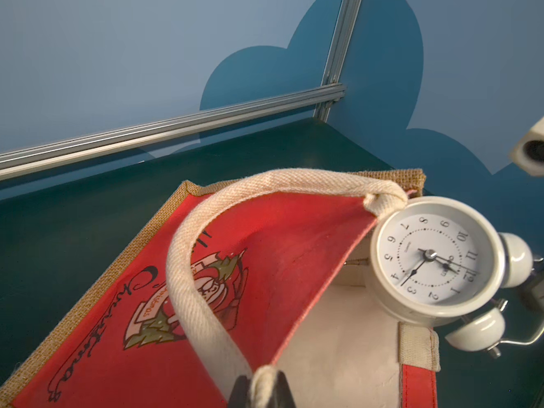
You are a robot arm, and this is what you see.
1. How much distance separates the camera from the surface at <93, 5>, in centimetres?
43.4
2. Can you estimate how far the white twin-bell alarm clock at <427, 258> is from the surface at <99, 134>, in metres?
0.565
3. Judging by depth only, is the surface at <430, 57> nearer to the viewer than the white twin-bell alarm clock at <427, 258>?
Nope.
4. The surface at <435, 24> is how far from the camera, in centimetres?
60.0
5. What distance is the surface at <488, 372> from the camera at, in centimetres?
38.9
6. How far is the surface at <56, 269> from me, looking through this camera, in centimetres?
38.0
